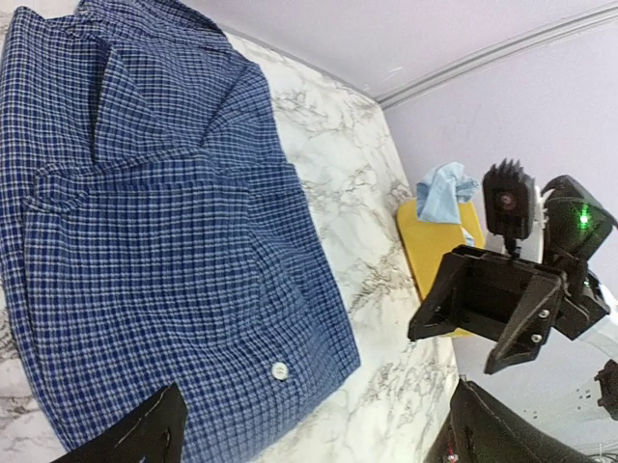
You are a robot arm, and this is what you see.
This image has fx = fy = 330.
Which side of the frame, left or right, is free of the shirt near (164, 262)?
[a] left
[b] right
[b]

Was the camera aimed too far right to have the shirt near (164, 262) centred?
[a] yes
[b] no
[a]

